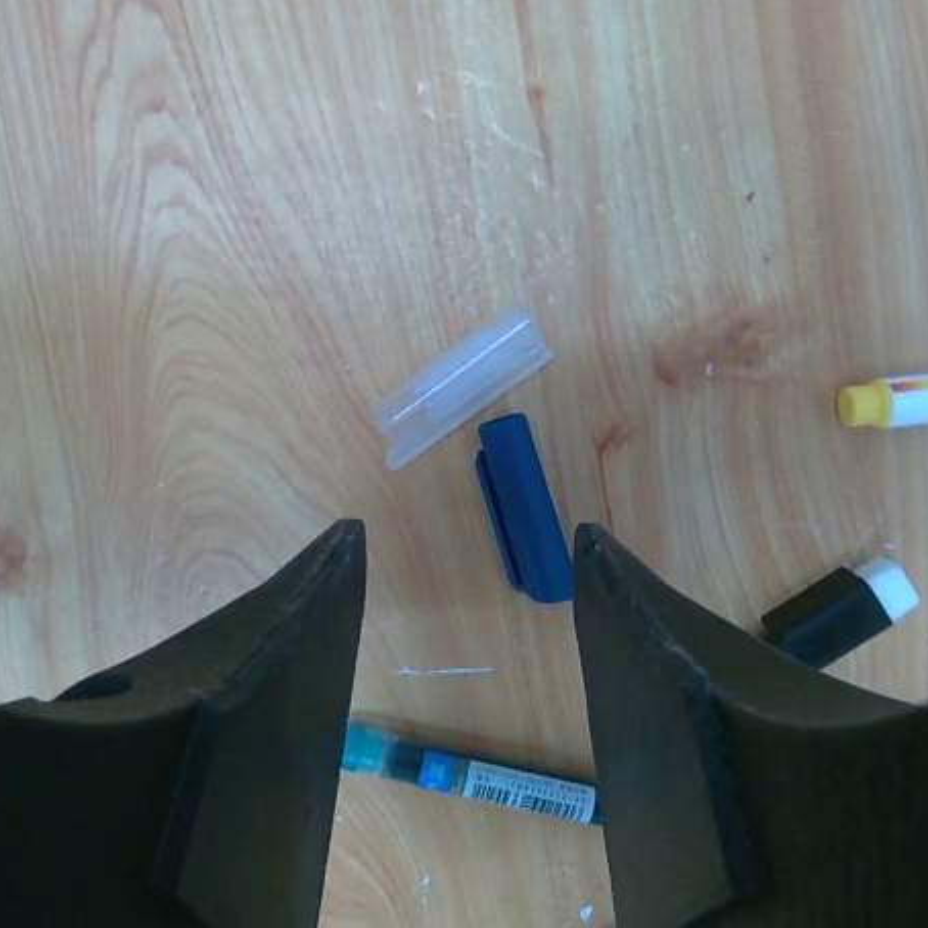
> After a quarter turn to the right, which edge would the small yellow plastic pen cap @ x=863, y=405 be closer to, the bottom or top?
Bottom.
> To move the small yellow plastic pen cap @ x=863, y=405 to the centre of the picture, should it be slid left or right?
Left.
